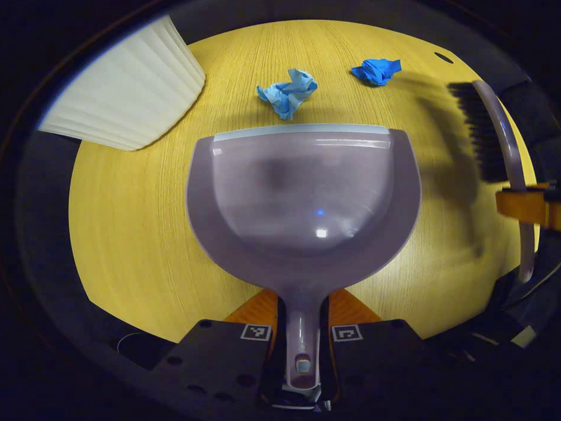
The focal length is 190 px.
[request] How far does the lilac dustpan at pixel column 303, row 200 lie from the point of view of this shot? No need to be exact. Don't use digits.
[reply] six inches
[request] Identify whichever of the point at column 331, row 215 and the point at column 360, row 253 lies farther from the camera.
[reply] the point at column 331, row 215
[request] please estimate depth for the point at column 310, row 322
No need to be exact. Don't use digits.
[reply] four inches
